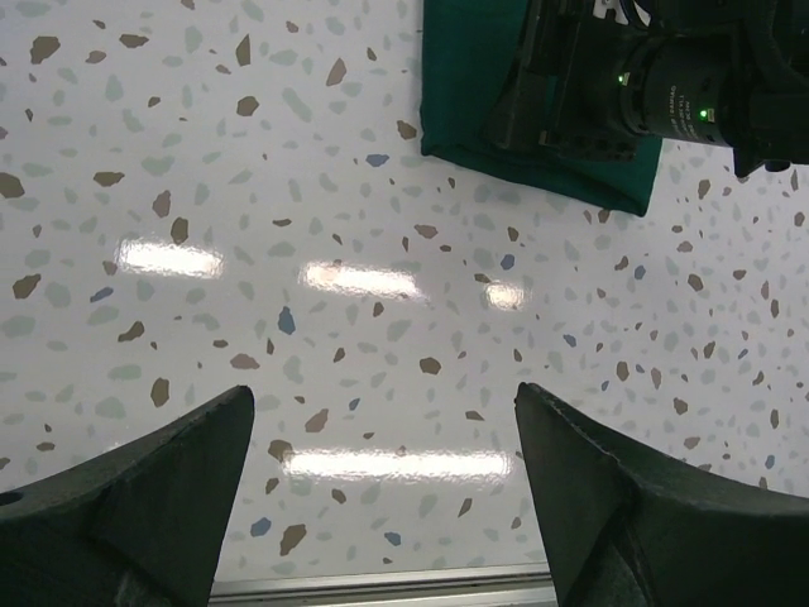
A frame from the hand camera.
Current distance from fingertips to the cloth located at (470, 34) (cm)? No need to be exact. Use a full sentence.

The separation between the fingertips and the cloth measures 38 centimetres.

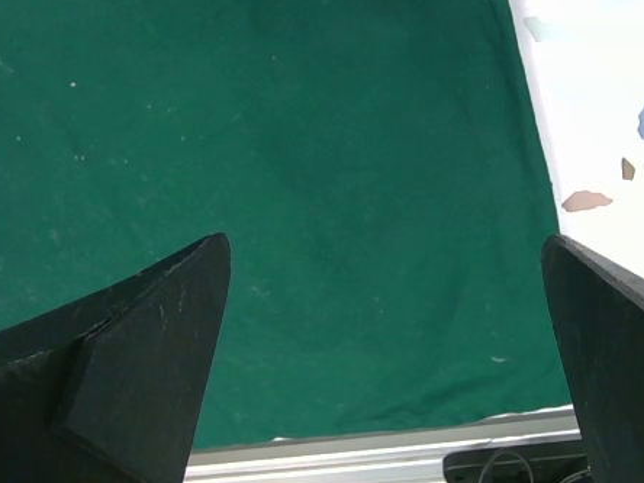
Current distance from fingertips to the metal strip (cm)? No need to be exact. Use a full sentence.

The separation between the fingertips and the metal strip measures 30 centimetres.

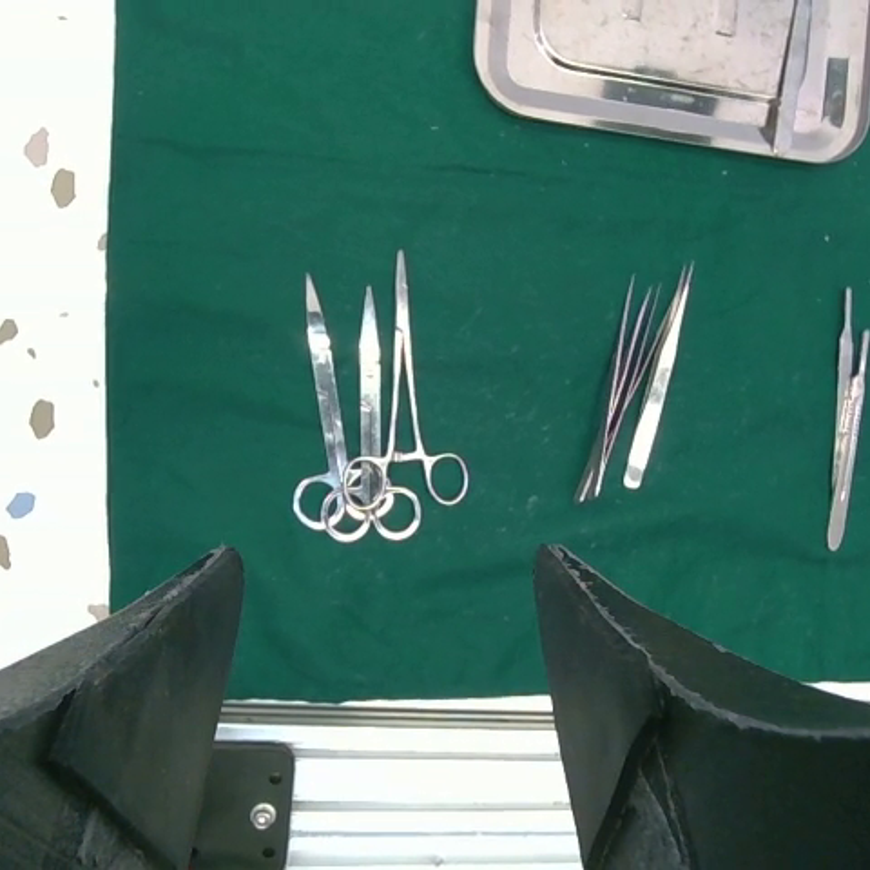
Current distance from fingertips to the scissors located at (363, 466) (cm)? No need to be exact. Use a full sentence.

The separation between the fingertips and the scissors located at (363, 466) measures 24 centimetres.

